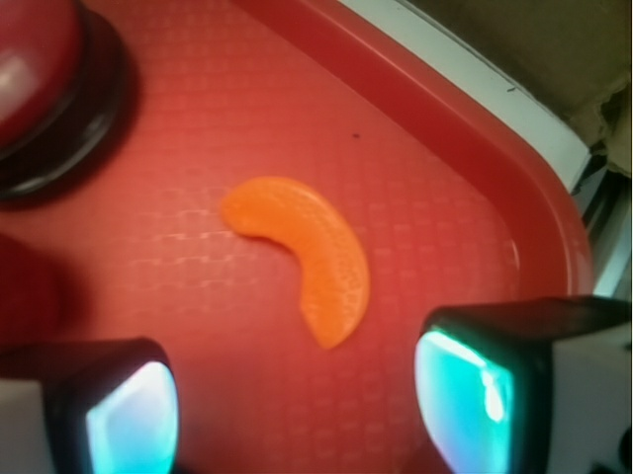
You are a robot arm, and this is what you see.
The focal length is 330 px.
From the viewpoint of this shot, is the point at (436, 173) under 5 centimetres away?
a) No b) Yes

a)

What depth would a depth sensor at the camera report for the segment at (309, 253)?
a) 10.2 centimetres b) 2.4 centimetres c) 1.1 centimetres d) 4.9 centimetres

a)

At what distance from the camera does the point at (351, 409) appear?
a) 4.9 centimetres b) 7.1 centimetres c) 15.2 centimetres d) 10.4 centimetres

d)

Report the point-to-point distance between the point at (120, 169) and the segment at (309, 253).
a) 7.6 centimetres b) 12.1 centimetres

a)

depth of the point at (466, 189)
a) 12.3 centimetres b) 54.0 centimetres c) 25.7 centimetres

a)

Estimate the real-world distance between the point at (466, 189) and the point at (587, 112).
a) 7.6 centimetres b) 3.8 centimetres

a)

